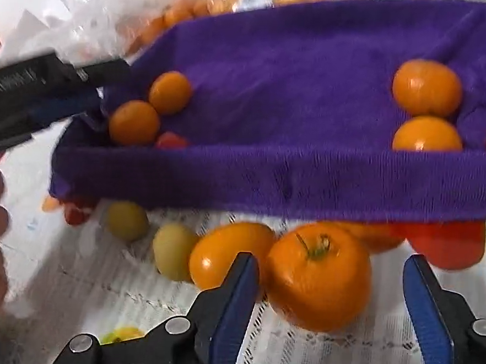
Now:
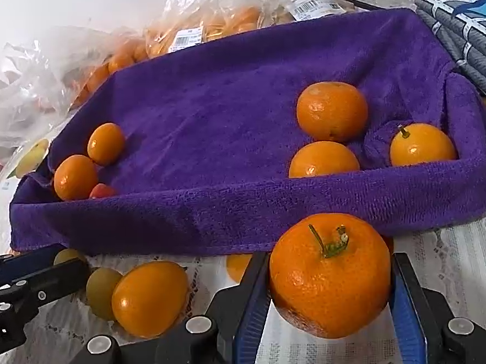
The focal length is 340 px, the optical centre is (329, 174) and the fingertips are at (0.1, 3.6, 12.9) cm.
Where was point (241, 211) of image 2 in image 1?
[345, 175]
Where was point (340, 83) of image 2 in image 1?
[439, 64]
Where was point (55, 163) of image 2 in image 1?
[109, 107]
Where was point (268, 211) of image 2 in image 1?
[375, 179]
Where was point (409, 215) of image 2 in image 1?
out of view
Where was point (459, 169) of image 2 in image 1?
out of view
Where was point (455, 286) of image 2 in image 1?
out of view
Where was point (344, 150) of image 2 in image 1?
[450, 129]
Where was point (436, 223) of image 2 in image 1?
out of view
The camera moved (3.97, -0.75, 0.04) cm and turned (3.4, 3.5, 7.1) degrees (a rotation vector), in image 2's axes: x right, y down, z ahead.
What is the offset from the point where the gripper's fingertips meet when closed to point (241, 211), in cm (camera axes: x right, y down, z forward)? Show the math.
Same point in image 1: (345, 175)
Lens distortion: small
With the camera's turn undone = (345, 175) rotated by (-3.4, -3.5, -7.1) degrees = (326, 194)
Shift in x = 326 - 241 = 85 px
Pixels from centre = 326 - 329 = -3 px
Depth = (focal length * move right - pixels from centre * move ahead) / shift = (340 * 3.97 - (-3) * 0.04) / 85 = (1349.8 - (-0.12)) / 85 = 1349.92 / 85 = 15.9 cm
Right of the camera ~ -4.3 cm
Down from the camera ~ 1.8 cm
Offset = (right, down, depth) - fingertips = (-4.3, 1.8, 15.9) - (0.1, 3.6, 12.9) = (-4.4, -1.8, 3.0) cm
If I closed now, would that point be between the fingertips? no
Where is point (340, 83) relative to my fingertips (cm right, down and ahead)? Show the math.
Same point in image 1: (439, 64)
Lens distortion: too large to triangulate
Estimated depth ~ 19.8 cm
Right of the camera ~ 0.7 cm
Down from the camera ~ -5.5 cm
Offset = (right, down, depth) - fingertips = (0.7, -5.5, 19.8) - (0.1, 3.6, 12.9) = (0.6, -9.1, 6.9) cm
If I closed now, would that point be between the fingertips? no
